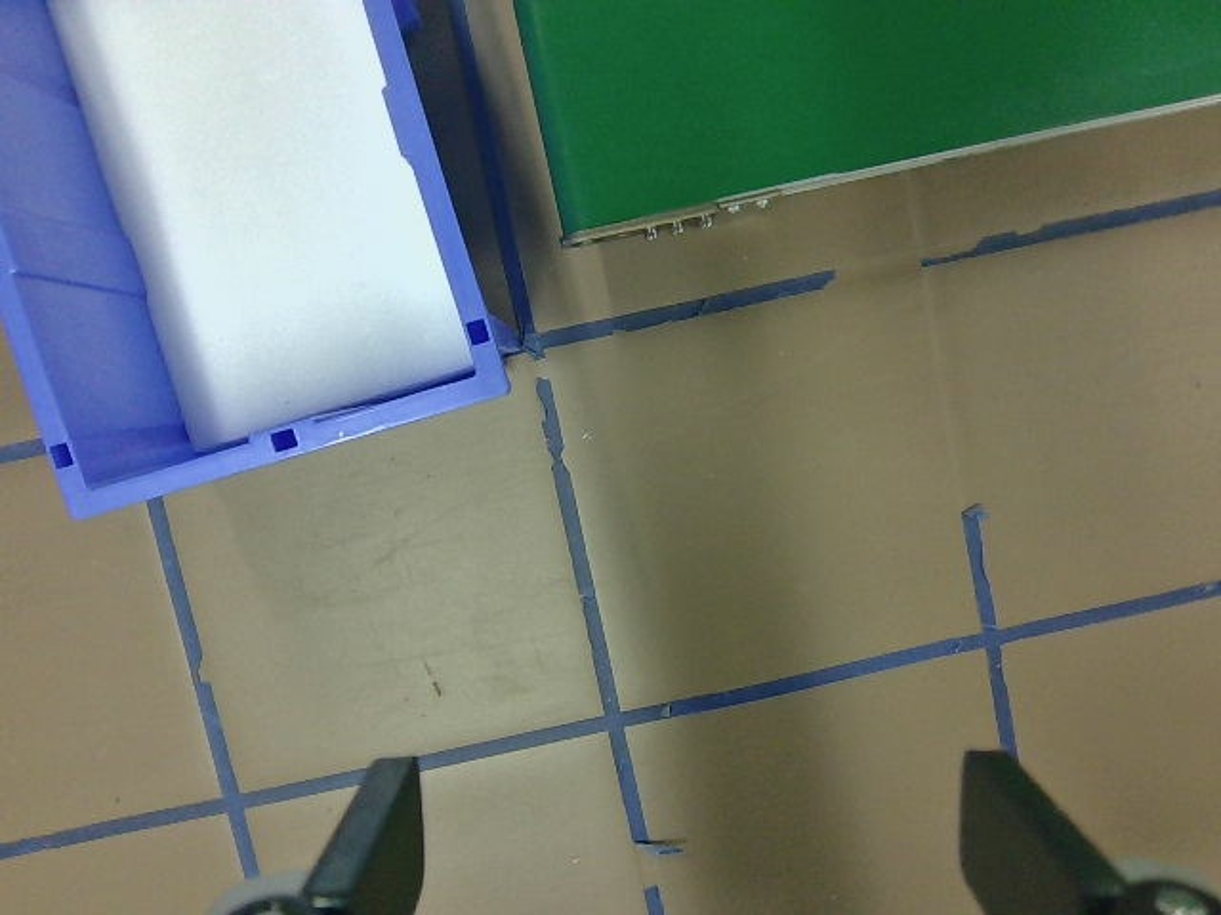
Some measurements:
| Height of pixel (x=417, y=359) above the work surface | 3.5 cm. |
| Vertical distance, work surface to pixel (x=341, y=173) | 3.3 cm. |
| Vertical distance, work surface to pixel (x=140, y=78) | 3.3 cm. |
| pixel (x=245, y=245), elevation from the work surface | 3.4 cm. |
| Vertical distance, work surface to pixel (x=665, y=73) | 7.1 cm. |
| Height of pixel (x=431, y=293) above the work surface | 3.5 cm. |
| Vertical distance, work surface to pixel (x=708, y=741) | 0.0 cm. |
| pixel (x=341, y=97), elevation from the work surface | 3.3 cm. |
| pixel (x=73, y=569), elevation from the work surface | 0.0 cm. |
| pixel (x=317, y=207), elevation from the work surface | 3.3 cm. |
